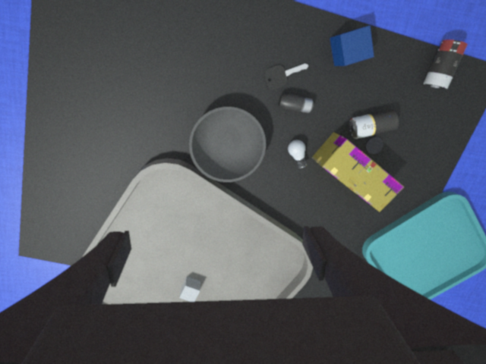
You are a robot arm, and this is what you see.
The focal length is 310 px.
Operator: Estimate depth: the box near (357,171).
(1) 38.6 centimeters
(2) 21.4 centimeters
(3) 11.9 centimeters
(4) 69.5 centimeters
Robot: 1
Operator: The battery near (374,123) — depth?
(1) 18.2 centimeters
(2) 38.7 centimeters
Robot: 2
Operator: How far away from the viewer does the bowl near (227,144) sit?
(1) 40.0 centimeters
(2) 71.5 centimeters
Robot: 1
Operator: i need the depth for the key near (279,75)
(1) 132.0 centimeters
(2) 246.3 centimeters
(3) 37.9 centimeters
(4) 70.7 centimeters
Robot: 3
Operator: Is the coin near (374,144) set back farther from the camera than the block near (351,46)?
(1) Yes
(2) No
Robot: 1
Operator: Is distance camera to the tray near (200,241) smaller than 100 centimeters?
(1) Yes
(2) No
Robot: 1
